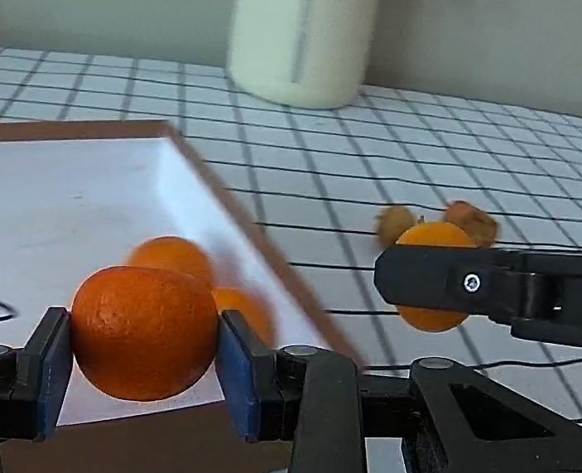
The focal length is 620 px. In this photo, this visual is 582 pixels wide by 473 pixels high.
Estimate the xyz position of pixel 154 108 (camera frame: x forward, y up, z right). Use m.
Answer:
(0.501, 0.107, -0.113)

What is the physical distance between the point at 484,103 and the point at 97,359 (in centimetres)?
66.0

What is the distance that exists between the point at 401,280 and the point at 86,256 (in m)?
0.176

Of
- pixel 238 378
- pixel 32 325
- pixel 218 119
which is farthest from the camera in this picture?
pixel 218 119

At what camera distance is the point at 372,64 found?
0.696 m

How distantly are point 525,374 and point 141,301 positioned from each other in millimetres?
226

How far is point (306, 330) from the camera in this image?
0.761ft

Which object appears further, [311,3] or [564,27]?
[564,27]

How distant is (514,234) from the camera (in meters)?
0.425

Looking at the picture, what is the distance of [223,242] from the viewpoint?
11.47 inches

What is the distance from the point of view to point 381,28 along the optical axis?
67.8 cm

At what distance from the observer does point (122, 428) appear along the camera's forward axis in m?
0.167

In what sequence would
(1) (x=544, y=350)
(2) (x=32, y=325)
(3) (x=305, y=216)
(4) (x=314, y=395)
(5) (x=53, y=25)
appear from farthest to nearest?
(5) (x=53, y=25) → (3) (x=305, y=216) → (1) (x=544, y=350) → (2) (x=32, y=325) → (4) (x=314, y=395)

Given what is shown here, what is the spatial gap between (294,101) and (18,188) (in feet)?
0.976

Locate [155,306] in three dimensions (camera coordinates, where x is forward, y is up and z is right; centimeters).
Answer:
(13.5, -1.6, -3.0)

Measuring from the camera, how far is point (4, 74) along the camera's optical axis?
0.513 m

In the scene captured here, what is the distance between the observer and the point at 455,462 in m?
0.074

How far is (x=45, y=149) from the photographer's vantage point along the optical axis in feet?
1.046

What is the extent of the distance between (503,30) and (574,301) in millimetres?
667

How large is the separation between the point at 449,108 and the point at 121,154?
42.7 centimetres

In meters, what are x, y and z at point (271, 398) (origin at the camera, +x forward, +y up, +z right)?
(0.102, -0.027, -0.002)

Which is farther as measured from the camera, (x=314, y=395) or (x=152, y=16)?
(x=152, y=16)

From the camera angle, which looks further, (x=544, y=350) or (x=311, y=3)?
(x=311, y=3)
